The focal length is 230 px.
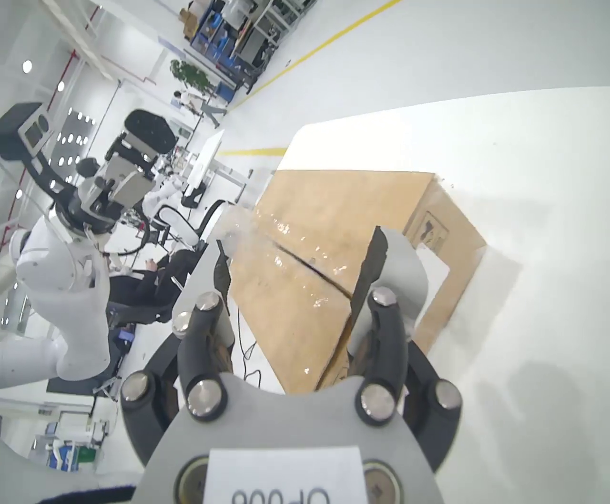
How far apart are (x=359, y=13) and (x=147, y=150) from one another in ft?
10.001

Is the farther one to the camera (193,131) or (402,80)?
(193,131)

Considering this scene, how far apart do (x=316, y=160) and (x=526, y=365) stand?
1.960ft

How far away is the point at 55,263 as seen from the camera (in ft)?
0.934

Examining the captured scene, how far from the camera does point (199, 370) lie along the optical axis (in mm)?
65

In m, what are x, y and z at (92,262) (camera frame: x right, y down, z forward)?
(-0.288, 0.027, 0.312)

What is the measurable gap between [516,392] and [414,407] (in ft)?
0.778

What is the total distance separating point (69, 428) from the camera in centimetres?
421.0

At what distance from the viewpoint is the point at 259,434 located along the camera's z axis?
51mm

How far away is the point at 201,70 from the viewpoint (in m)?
5.310

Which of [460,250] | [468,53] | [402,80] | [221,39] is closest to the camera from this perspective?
[460,250]

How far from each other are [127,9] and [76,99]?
9.129 feet

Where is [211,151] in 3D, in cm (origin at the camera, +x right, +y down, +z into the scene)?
(-76.6, -82.4, 204.4)

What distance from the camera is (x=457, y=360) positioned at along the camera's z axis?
0.826 feet

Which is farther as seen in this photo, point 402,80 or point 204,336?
point 402,80

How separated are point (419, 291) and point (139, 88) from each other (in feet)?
27.096

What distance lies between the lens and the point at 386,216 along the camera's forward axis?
0.649ft

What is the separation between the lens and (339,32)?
2.398 metres

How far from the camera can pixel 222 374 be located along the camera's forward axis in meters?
0.064

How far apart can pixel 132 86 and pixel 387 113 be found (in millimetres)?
8001

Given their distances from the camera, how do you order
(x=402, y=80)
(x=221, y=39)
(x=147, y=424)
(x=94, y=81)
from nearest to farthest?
(x=147, y=424)
(x=402, y=80)
(x=221, y=39)
(x=94, y=81)

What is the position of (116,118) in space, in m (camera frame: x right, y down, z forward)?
(-4.723, -3.264, 5.729)

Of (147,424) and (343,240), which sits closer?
(147,424)
